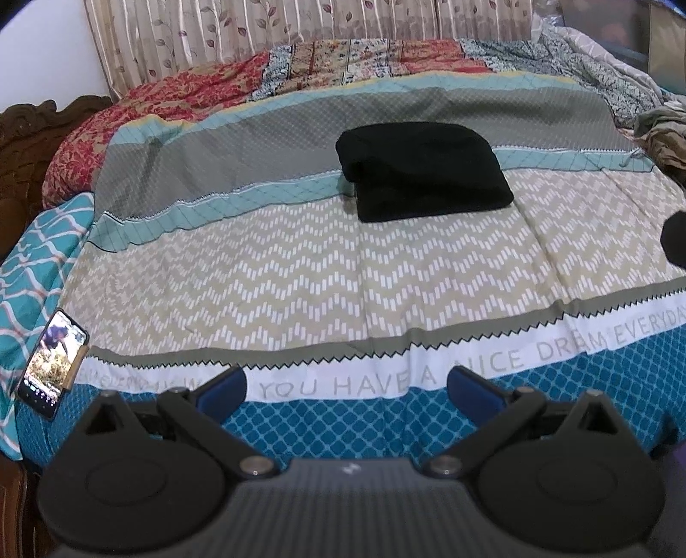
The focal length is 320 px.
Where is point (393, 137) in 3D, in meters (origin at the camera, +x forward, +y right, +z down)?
(0.400, 0.060, -0.216)

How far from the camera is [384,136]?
40.1 cm

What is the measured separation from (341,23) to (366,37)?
11.7 centimetres

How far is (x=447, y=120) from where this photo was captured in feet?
1.839

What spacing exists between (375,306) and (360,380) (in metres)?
0.077

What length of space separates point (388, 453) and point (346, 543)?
17.2cm

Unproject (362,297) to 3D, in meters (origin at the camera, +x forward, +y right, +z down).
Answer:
(0.306, 0.012, 0.004)

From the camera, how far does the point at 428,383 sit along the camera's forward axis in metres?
0.232

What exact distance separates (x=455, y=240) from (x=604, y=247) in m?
0.184

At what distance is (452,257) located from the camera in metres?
0.320

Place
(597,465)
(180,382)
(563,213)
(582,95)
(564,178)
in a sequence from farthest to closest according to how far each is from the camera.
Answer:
1. (582,95)
2. (564,178)
3. (563,213)
4. (180,382)
5. (597,465)

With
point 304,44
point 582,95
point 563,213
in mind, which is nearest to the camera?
point 563,213

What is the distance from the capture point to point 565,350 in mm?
216

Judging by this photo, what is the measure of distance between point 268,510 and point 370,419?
0.183 m

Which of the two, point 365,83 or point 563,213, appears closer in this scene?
point 563,213

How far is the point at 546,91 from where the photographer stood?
0.502m

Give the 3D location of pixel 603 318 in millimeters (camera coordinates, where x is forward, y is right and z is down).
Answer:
(226, 234, 22)

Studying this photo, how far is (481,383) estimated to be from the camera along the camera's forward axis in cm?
10.8

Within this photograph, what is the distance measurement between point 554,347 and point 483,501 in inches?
8.87

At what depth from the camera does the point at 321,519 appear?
4.4 cm

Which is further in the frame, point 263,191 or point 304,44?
point 304,44

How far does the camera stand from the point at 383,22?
911mm

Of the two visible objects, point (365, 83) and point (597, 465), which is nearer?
point (597, 465)
